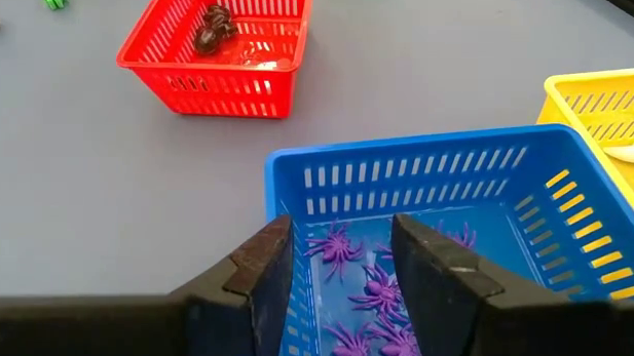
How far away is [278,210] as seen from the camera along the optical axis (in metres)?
0.151

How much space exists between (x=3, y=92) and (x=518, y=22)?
0.455 metres

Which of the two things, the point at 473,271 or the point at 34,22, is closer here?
the point at 473,271

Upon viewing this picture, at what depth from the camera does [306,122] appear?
0.247 m

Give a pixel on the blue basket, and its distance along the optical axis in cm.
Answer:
(541, 207), 18.2 cm

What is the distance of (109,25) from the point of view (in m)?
0.317

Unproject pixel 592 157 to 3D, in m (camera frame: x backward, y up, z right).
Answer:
(-0.154, 0.009, 0.126)

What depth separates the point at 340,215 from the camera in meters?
0.196

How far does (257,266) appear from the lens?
0.070 meters

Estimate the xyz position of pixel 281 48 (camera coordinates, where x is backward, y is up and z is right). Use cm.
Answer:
(-28.9, 11.3, -3.2)

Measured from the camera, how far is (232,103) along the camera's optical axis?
234 mm

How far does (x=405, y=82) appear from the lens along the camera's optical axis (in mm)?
269

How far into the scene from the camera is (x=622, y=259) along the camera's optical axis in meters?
0.142

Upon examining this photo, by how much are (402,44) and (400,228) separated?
0.798ft

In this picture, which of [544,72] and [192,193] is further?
[544,72]

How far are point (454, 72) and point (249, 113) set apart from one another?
0.171 meters

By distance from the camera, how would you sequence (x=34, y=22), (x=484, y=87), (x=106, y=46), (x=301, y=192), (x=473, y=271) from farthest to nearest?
(x=34, y=22), (x=106, y=46), (x=484, y=87), (x=301, y=192), (x=473, y=271)

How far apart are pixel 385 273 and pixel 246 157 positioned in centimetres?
11.9
